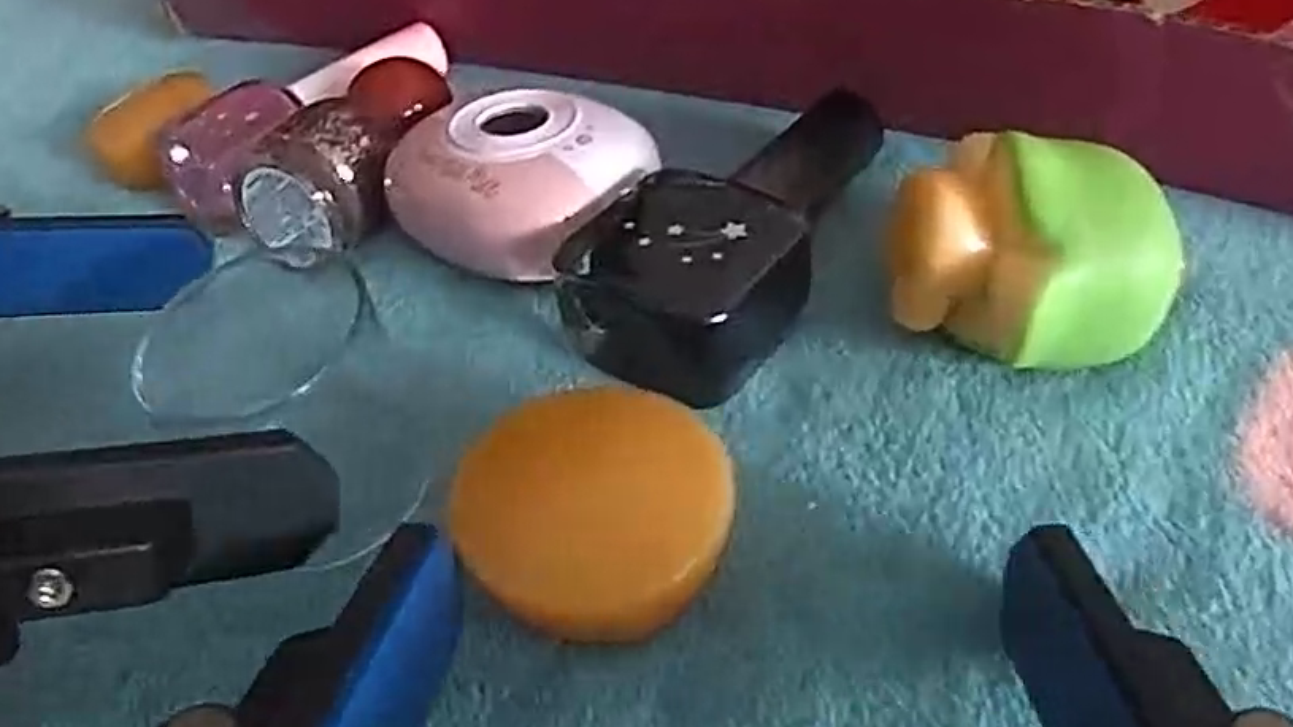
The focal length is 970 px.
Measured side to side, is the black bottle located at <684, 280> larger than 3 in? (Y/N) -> N
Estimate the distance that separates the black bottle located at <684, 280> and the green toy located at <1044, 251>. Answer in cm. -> 5.4 cm
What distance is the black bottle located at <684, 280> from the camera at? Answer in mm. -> 149 mm
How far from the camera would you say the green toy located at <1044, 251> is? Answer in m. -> 0.137 m
